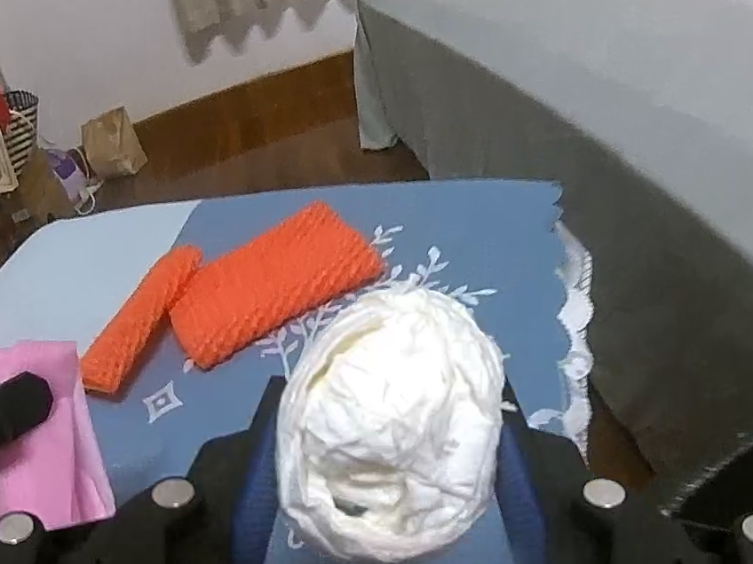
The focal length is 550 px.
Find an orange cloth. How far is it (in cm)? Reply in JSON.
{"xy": [300, 264], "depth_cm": 37.2}
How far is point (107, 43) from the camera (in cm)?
180.2
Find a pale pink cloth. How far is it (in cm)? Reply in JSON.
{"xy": [49, 473], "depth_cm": 14.9}
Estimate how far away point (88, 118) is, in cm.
193.8
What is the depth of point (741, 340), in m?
0.44
